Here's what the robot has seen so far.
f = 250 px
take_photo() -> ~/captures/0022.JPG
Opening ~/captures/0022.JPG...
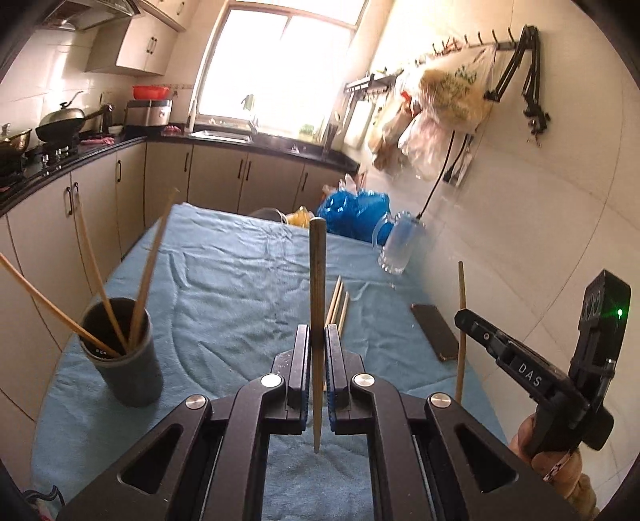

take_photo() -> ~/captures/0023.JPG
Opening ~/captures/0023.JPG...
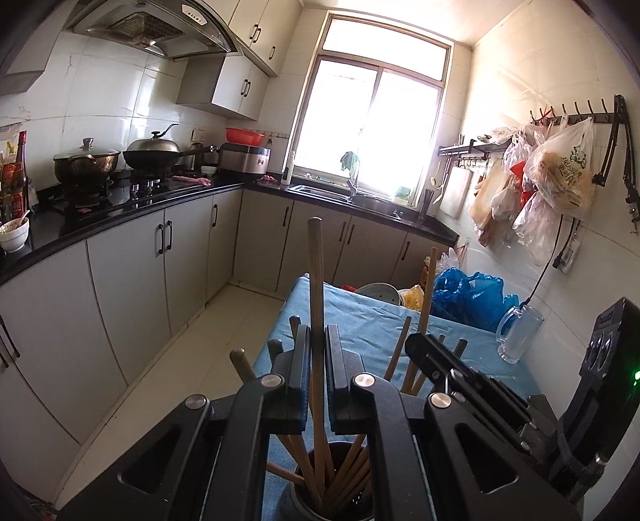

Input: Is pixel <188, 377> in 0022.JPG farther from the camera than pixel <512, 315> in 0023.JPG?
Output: no
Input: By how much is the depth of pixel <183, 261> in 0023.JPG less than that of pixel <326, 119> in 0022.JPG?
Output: 71.1 cm
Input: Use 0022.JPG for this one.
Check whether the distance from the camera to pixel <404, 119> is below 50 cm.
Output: no
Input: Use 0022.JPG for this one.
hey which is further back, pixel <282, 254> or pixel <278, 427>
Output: pixel <282, 254>
